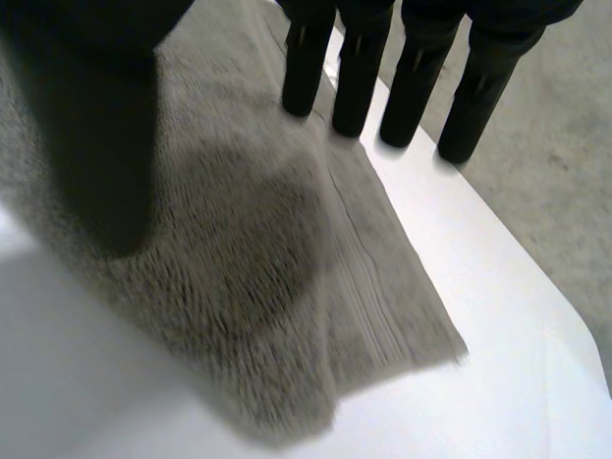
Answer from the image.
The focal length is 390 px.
Please determine whether the surface at x=499, y=181 is closer to the camera than the surface at x=349, y=396. Answer in JSON.
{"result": false}
Camera distance of the surface at x=472, y=279 (mm)? Answer in JSON.
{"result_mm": 359}
Between the surface at x=476, y=301 and the surface at x=587, y=28, which is nearer the lens? Answer in JSON.
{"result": "surface at x=476, y=301"}
Give an estimate of the distance between the surface at x=476, y=301 and the surface at x=499, y=181. (in mm) Answer in JSON.
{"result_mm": 311}
Is the surface at x=549, y=384 less than 150 mm away from where the picture was taken? Answer in JSON.
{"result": false}
